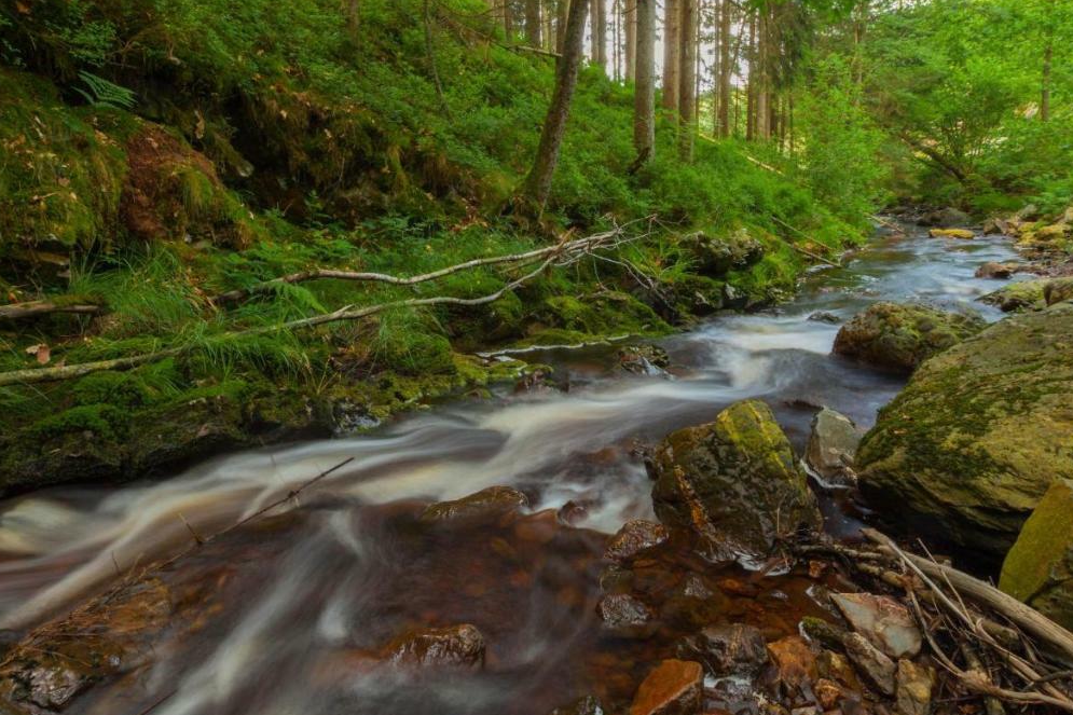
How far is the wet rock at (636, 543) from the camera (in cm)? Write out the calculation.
Endpoints: (604, 554), (664, 527)
True size: about 40.1 cm
Size in pixels = sqrt((664 - 604)^2 + (554 - 527)^2) = 66 px
Focal length: about 580 px
Depth = focal length * true size / size in pixels = 580 * 40.1 / 66 = 352.4 cm
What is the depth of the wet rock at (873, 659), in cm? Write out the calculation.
Endpoints: (842, 638), (896, 684)
True size: about 30.3 cm
Size in pixels = sqrt((896 - 842)^2 + (684 - 638)^2) = 71 px
Depth = focal length * true size / size in pixels = 580 * 30.3 / 71 = 247.5 cm
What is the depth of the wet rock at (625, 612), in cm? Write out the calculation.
Endpoints: (599, 615), (651, 615)
True size: about 27.0 cm
Size in pixels = 651 - 599 = 52 px
Depth = focal length * true size / size in pixels = 580 * 27.0 / 52 = 301.2 cm
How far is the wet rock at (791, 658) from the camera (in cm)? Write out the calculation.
Endpoints: (791, 635), (791, 687)
True size: about 23.0 cm
Size in pixels = 687 - 635 = 52 px
Depth = focal length * true size / size in pixels = 580 * 23.0 / 52 = 256.5 cm
